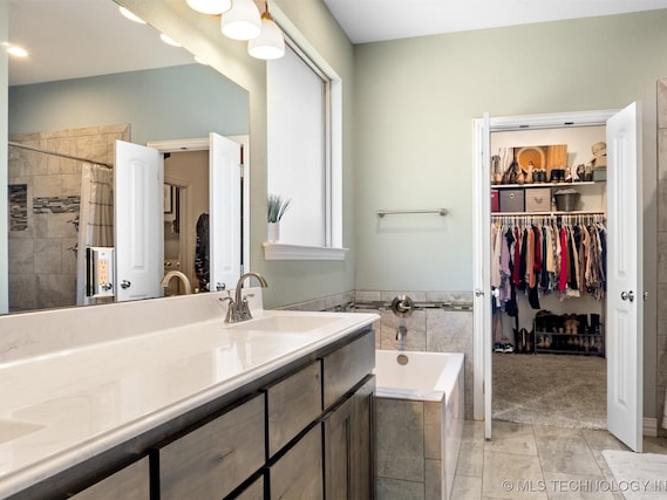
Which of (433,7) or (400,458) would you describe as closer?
(400,458)

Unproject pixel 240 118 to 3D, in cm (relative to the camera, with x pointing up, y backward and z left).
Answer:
(55, -210, 39)

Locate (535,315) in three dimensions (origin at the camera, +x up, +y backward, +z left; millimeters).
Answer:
(-753, -5723, -2316)

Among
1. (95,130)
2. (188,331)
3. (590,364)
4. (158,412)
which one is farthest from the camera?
(590,364)

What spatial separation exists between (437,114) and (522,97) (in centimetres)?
57

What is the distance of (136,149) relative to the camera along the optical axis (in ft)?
4.88

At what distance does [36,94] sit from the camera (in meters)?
1.20

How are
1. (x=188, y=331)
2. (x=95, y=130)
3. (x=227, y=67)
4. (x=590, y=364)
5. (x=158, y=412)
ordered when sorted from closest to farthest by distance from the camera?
(x=158, y=412)
(x=95, y=130)
(x=188, y=331)
(x=227, y=67)
(x=590, y=364)

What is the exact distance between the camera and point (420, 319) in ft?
11.8

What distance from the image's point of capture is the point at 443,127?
11.7 ft

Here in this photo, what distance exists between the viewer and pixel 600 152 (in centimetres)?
528

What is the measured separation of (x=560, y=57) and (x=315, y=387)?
9.90 ft

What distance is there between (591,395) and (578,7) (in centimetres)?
288

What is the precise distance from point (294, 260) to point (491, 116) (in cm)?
183

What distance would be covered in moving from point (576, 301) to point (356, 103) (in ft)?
11.8

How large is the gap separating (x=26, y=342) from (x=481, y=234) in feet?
9.42

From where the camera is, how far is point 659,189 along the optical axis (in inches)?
124

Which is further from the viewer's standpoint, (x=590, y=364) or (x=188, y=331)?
(x=590, y=364)

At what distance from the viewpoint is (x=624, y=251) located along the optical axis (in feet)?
10.1

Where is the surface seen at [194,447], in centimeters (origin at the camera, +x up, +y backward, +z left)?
(-34, -88, 24)

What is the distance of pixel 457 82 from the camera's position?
3534 millimetres

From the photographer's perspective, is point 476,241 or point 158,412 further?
point 476,241

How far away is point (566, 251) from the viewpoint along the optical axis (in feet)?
17.0
